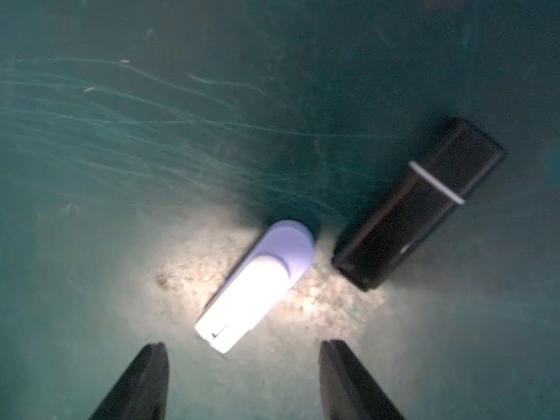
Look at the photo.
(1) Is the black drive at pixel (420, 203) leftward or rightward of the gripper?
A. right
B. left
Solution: A. right
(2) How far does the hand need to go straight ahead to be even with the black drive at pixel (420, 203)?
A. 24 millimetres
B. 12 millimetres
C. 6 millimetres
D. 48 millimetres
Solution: A. 24 millimetres
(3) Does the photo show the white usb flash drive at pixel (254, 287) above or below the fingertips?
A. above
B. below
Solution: A. above
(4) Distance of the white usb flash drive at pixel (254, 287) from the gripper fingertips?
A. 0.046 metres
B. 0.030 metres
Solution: B. 0.030 metres
